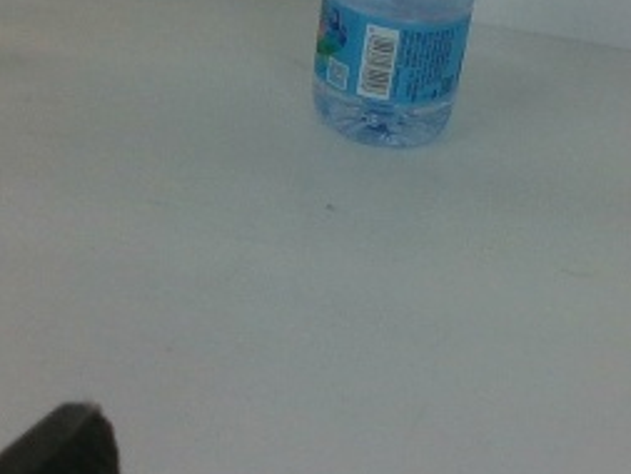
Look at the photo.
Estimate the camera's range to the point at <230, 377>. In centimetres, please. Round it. 36 centimetres.
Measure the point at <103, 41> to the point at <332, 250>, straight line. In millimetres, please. 193 millimetres.
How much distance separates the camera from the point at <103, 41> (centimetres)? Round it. 55 centimetres.
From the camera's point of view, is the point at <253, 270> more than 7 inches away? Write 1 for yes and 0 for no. 1
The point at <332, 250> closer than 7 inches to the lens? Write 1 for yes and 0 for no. 0
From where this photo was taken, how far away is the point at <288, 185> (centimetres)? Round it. 46 centimetres.
